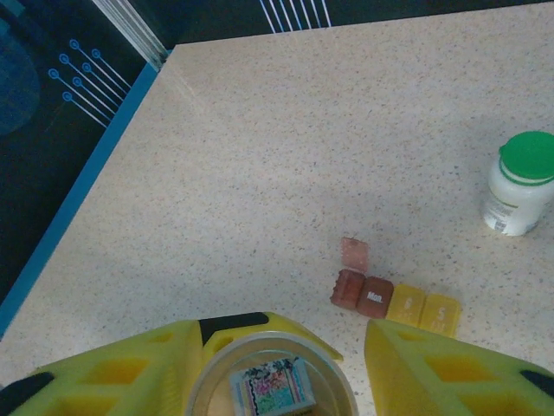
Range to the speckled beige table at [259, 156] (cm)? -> Maybe 50.2cm.
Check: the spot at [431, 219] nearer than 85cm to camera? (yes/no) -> Yes
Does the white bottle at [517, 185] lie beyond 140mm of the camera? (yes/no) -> Yes
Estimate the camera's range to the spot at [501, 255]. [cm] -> Estimated at 32.3cm.
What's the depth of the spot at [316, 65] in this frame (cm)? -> The spot at [316, 65] sits about 54.0cm away.
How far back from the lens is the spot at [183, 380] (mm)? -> Its depth is about 78mm.
